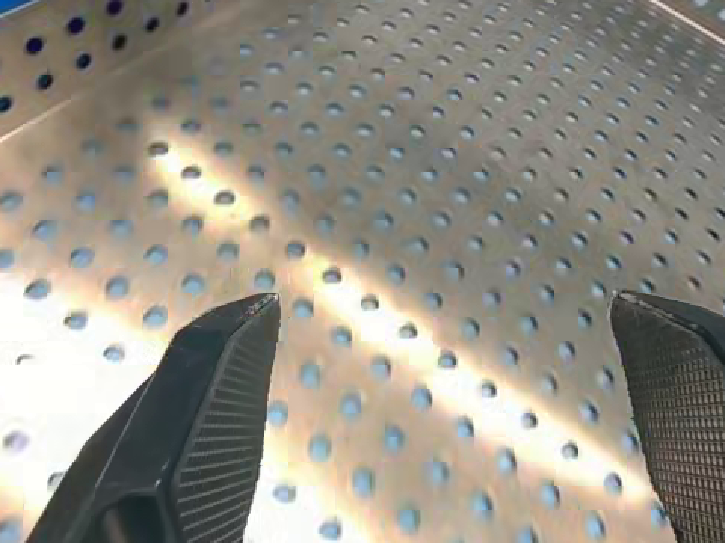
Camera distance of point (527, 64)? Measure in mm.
296
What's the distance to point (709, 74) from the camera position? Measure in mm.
327
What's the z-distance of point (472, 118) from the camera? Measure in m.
0.263
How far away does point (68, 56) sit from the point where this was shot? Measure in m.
0.201
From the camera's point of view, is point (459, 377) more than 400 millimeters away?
nope
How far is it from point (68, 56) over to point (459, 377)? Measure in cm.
17.1
